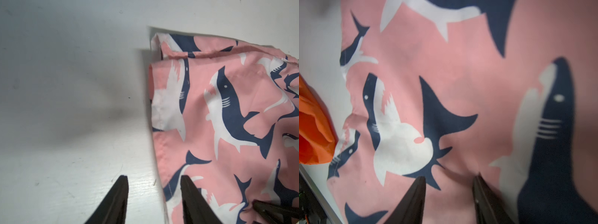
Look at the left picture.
(1) In the left-right direction, how far is the pink shorts @ <230, 116> from the fingers in cm? No need to be exact. Answer in a sentence.
Solution: In the left-right direction, the pink shorts @ <230, 116> are displaced from the claw by 11 centimeters right.
(2) how far do I still have to push forward to be even with the pink shorts @ <230, 116>
Give it in cm. No need to be exact. Answer in a sentence.
Solution: The approach depth from the fingertips to the pink shorts @ <230, 116> is about 9 centimeters.
